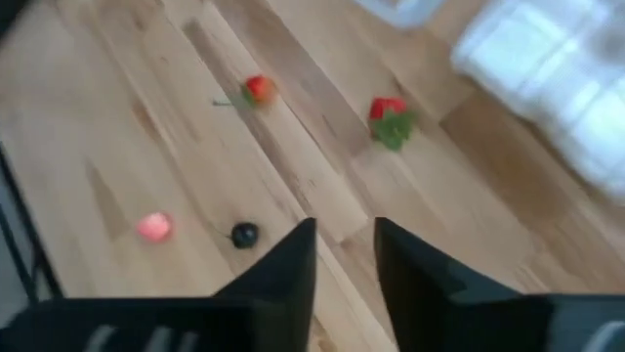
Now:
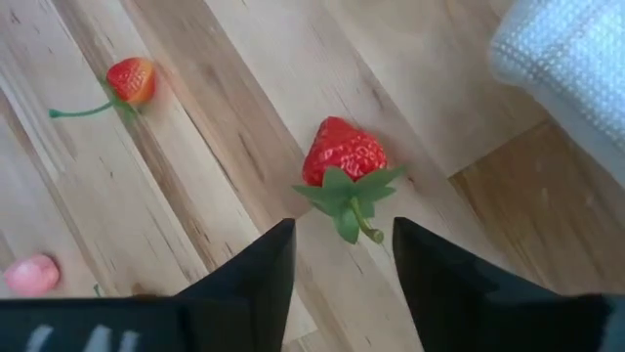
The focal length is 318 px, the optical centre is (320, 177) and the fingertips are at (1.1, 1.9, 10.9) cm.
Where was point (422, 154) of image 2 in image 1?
[423, 113]
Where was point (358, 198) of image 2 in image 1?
[398, 127]
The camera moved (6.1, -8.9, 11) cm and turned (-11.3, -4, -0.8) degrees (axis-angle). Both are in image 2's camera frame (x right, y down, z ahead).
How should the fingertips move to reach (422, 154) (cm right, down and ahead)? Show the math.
Match in image 1: (423, 113)
Lens distortion: small
With the camera's turn undone = (423, 113) rotated by (11.3, 4, 0.8) degrees = (457, 43)
Disparity in y = 43 − 154 = -111 px
Pixels from centre = 43 − 177 = -134 px
Depth = (focal length × move down − pixels from centre × move ahead) ÷ disparity = (318 × (-8.9) − (-134) × 11) ÷ (-111) = (-2830.2 − (-1474)) ÷ (-111) = -1356.2 ÷ (-111) = 12.2 cm
Right of the camera = (x − centre x) × depth ÷ focal length = (422 − 320) × 12.2 ÷ 318 = 3.9 cm
Down from the camera = (y − centre y) × depth ÷ focal length = (154 − 177) × 12.2 ÷ 318 = -0.9 cm
From the fingertips = (right, down, depth) − fingertips = (3.9, -0.9, 12.2) − (1.1, 1.9, 10.9) = (2.8, -2.8, 1.3) cm
Would the fingertips close on that exact spot? no
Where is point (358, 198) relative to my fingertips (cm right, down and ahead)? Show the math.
Match in image 1: (398, 127)
Lens distortion: small
With the camera's turn undone = (398, 127) rotated by (11.3, 4, 0.8) degrees = (428, 59)
Disparity in y = 59 − 198 = -139 px
Pixels from centre = 59 − 177 = -118 px
Depth = (focal length × move down − pixels from centre × move ahead) ÷ disparity = (318 × (-8.9) − (-118) × 11) ÷ (-139) = (-2830.2 − (-1298)) ÷ (-139) = -1532.2 ÷ (-139) = 11.0 cm
Right of the camera = (x − centre x) × depth ÷ focal length = (358 − 320) × 11.0 ÷ 318 = 1.3 cm
Down from the camera = (y − centre y) × depth ÷ focal length = (198 − 177) × 11.0 ÷ 318 = 0.7 cm
From the fingertips = (right, down, depth) − fingertips = (1.3, 0.7, 11.0) − (1.1, 1.9, 10.9) = (0.2, -1.2, 0.1) cm
Would the fingertips close on that exact spot? maybe
